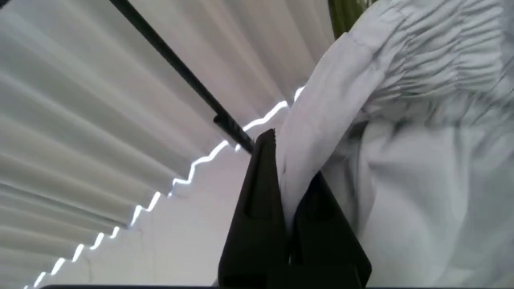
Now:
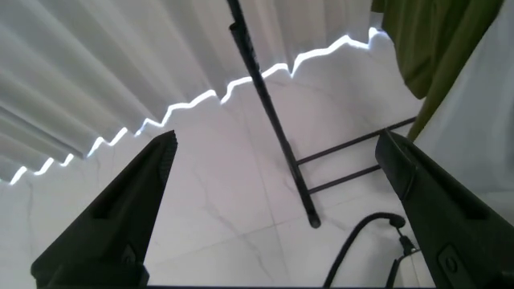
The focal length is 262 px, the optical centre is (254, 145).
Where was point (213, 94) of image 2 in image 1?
[226, 144]
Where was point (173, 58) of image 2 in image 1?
[185, 123]
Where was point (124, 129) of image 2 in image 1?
[158, 193]
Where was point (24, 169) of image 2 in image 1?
[82, 246]
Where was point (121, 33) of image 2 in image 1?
[136, 116]
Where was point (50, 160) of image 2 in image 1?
[101, 234]
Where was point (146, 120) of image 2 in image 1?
[174, 180]
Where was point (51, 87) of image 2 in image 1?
[90, 175]
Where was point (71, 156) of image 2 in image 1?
[116, 228]
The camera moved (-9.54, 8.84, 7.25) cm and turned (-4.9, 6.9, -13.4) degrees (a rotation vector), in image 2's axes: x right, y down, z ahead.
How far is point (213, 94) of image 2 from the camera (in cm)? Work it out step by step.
In image 1: (226, 144)
Lens distortion: small
With the camera's turn undone = (226, 144) rotated by (4.9, -6.9, 13.4) degrees = (197, 111)
Disparity in y = 111 - 94 = 17 px
Pixels from centre = 111 - 145 = -34 px
Depth = (focal length × move down - pixels from centre × move ahead) / disparity = (262 × 8.84 - (-34) × 7.25) / 17 = (2316.08 - (-246.5)) / 17 = 2562.58 / 17 = 150.7 cm
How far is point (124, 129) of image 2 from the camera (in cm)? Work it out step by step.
In image 1: (158, 193)
Lens distortion: small
With the camera's turn undone = (158, 193) rotated by (4.9, -6.9, 13.4) degrees = (115, 144)
Disparity in y = 144 - 129 = 15 px
Pixels from centre = 144 - 145 = -1 px
Depth = (focal length × move down - pixels from centre × move ahead) / disparity = (262 × 8.84 - (-1) × 7.25) / 15 = (2316.08 - (-7.25)) / 15 = 2323.33 / 15 = 154.9 cm
